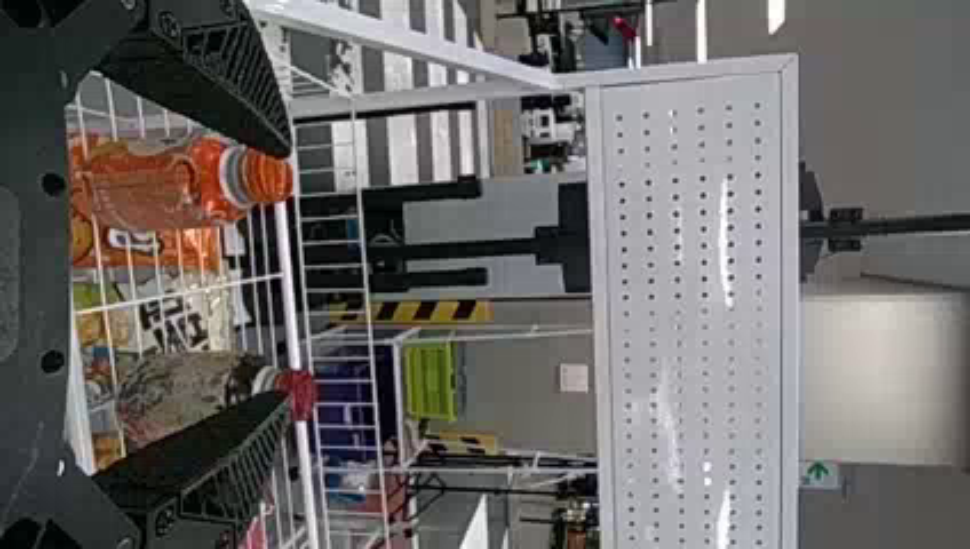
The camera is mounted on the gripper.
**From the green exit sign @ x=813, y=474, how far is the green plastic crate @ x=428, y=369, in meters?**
2.386 m

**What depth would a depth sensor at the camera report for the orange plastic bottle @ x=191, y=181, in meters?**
0.312 m

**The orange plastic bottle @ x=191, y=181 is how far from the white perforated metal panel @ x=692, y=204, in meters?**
0.416 m

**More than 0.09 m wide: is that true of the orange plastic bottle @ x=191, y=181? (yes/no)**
no

